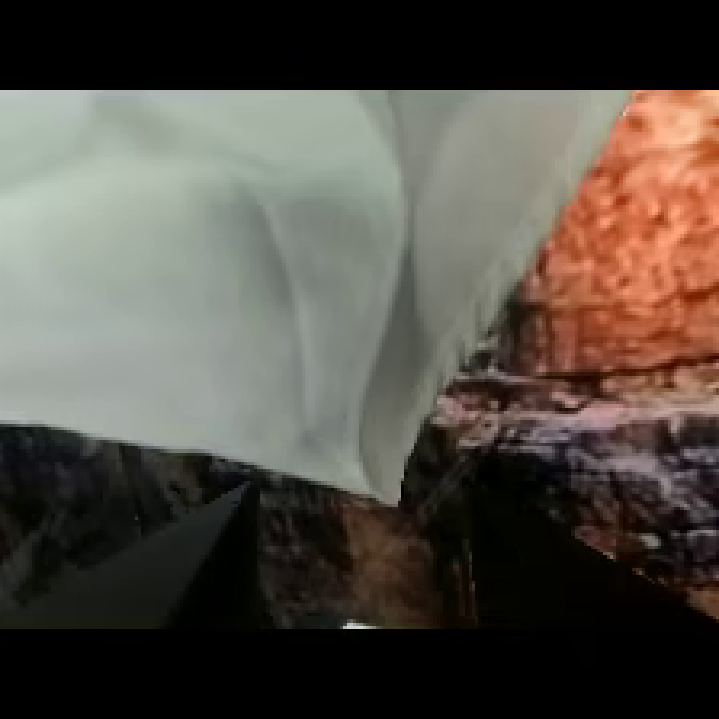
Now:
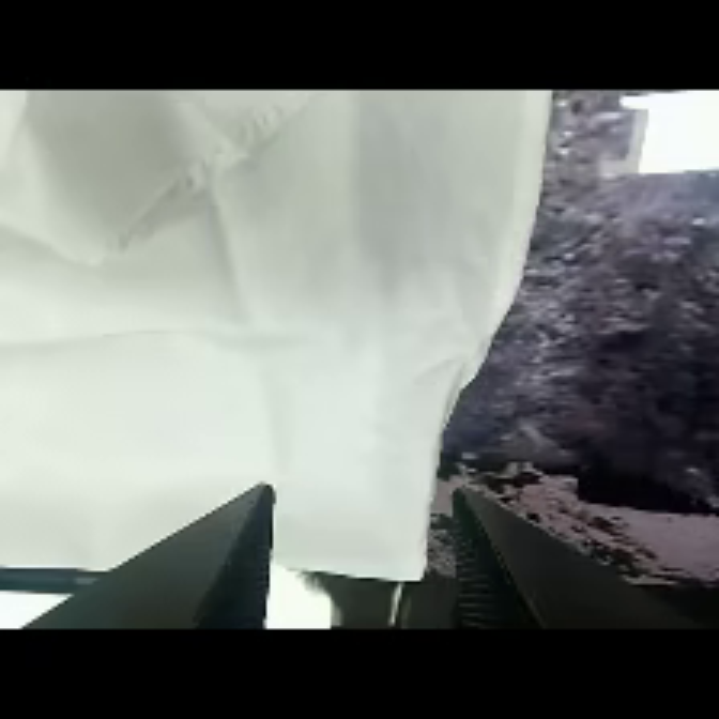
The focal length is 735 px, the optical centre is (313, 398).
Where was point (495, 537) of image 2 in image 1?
on the gripper
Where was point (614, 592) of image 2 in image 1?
on the gripper
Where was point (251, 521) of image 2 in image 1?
on the gripper
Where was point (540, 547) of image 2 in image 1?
on the gripper
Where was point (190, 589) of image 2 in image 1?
on the gripper
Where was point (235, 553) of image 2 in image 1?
on the gripper
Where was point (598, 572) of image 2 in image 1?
on the gripper
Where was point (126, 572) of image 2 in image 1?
on the gripper
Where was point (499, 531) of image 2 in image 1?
on the gripper
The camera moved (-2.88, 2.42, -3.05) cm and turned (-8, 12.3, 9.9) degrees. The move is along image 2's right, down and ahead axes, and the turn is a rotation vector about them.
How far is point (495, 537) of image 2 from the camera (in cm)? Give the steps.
Match in image 1: it moves with the camera, so can't triangulate
Depth ~ 13.9 cm
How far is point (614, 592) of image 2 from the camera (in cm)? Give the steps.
Match in image 1: it moves with the camera, so can't triangulate
Depth ~ 11.2 cm
